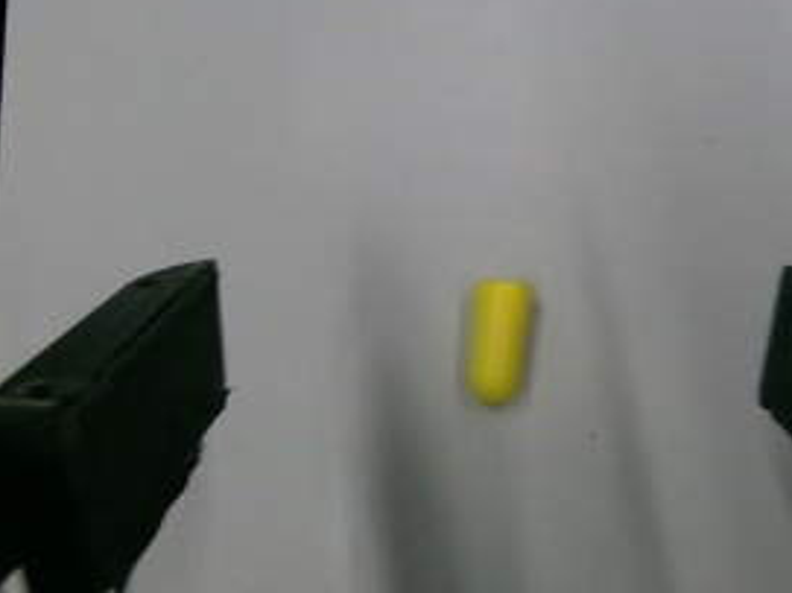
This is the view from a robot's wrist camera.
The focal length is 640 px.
The estimated width of the small yellow cylinder is 1.1cm.
Based on the photo, the length of the small yellow cylinder is estimated at 2.5cm.
The z-distance from the camera to the small yellow cylinder is 13.0cm.
